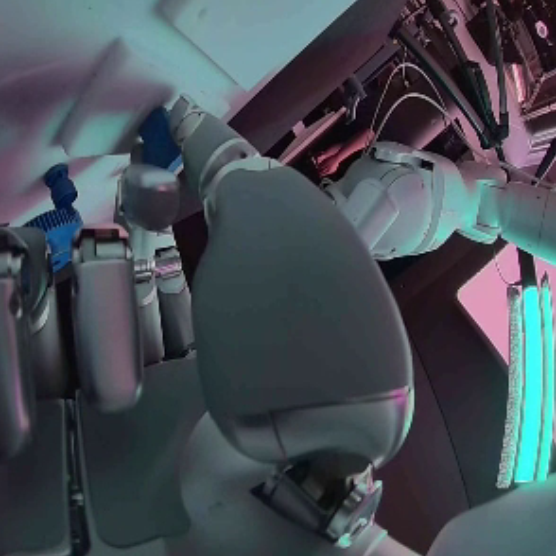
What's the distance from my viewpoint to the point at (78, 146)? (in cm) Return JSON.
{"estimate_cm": 7.9}
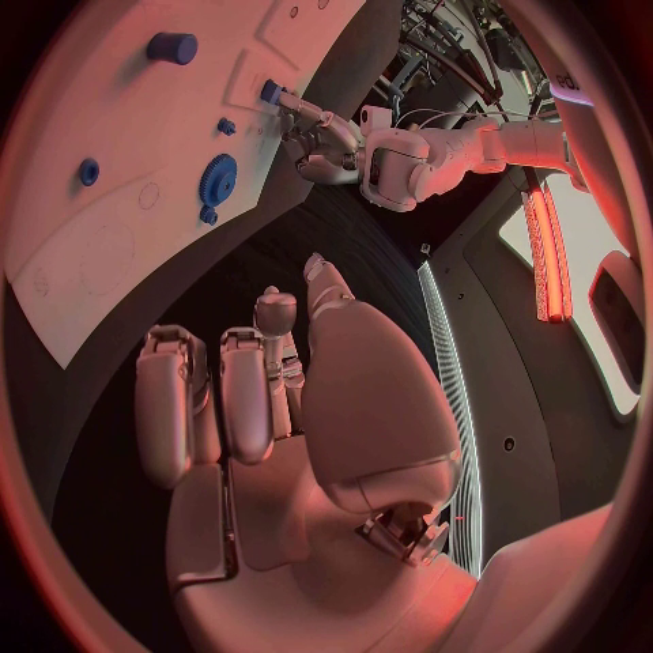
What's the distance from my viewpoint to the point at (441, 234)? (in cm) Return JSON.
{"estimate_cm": 257.9}
